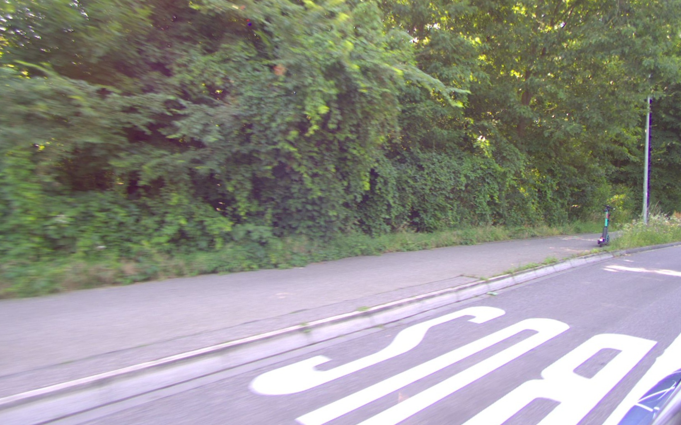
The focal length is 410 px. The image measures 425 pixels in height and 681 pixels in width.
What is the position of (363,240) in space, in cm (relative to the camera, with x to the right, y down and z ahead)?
(56, 67, 1029)

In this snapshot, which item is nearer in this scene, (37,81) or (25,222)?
(37,81)

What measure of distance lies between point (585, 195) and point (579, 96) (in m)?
7.86

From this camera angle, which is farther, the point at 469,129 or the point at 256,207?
the point at 469,129

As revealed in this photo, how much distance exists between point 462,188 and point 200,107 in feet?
31.5

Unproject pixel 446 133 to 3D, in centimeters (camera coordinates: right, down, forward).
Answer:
(372, -266, 1460)

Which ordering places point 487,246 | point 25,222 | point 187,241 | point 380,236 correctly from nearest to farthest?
point 25,222, point 187,241, point 380,236, point 487,246

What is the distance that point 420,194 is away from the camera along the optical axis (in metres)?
13.6

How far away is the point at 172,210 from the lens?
24.4ft

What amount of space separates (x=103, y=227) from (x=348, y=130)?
5.41 m

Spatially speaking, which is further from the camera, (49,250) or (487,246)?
(487,246)

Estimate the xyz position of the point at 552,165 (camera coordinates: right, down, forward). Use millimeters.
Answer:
(8946, -1918, 17905)

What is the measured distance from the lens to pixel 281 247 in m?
7.66

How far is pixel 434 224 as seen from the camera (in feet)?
44.9

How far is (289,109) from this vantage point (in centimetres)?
775

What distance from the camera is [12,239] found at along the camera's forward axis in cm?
591

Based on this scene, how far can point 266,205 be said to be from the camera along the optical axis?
9.67 metres

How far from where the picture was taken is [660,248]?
13.9 metres

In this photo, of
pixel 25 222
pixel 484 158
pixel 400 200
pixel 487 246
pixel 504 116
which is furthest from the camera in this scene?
pixel 504 116

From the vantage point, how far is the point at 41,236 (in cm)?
625

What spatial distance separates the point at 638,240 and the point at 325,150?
1083 centimetres

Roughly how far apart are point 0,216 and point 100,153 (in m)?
1.78

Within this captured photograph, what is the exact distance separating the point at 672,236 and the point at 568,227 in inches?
140
